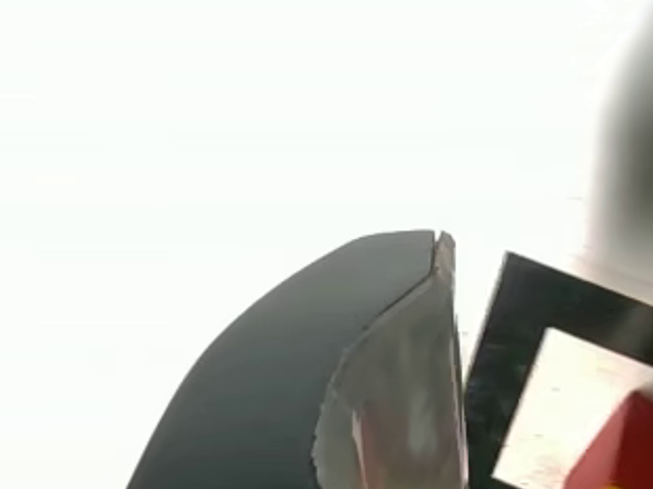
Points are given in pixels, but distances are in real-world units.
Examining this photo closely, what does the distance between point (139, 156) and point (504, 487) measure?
0.16m

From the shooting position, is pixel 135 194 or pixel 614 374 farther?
pixel 135 194

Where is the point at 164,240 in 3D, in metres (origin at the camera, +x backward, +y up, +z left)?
(-0.277, 0.001, 0.051)

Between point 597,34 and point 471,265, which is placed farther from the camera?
point 471,265

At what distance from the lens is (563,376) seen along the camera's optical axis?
0.762ft

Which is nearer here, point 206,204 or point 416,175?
point 416,175

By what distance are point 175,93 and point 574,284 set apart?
0.13m

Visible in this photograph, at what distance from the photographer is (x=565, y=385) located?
0.765 ft

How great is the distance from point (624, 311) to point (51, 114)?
0.19 metres

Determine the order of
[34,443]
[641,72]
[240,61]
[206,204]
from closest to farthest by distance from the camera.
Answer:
[641,72] → [240,61] → [206,204] → [34,443]

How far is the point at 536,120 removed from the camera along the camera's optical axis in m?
0.21

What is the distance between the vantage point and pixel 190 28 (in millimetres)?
241

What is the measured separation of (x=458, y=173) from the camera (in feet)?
0.73

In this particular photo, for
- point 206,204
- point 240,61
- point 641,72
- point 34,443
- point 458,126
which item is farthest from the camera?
point 34,443

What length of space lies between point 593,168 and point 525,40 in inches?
1.42

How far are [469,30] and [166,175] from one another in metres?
0.11

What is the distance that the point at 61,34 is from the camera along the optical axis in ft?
0.86

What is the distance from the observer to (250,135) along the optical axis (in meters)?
0.25

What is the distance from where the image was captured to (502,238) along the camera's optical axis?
0.734ft

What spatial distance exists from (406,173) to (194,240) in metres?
0.08

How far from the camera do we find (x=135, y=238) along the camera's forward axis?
283 millimetres

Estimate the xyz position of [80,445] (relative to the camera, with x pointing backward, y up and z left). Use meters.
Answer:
(-0.343, -0.082, 0.099)

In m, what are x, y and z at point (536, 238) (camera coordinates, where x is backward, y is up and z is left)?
(-0.219, 0.002, -0.057)
